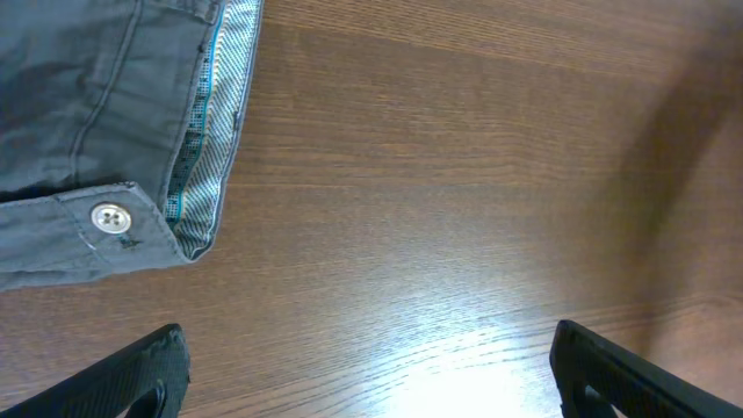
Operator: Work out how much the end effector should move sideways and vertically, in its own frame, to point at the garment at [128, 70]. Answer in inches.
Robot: Move the gripper 4.7 in to the left and 2.1 in up.
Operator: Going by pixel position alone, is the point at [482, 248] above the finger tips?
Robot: Yes.
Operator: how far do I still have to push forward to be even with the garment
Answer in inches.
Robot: Roughly 4.8 in.
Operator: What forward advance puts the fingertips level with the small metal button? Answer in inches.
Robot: 2.8 in in the pointing direction.
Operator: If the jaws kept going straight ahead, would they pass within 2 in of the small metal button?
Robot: No.
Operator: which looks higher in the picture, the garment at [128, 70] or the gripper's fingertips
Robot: The garment at [128, 70] is higher in the picture.
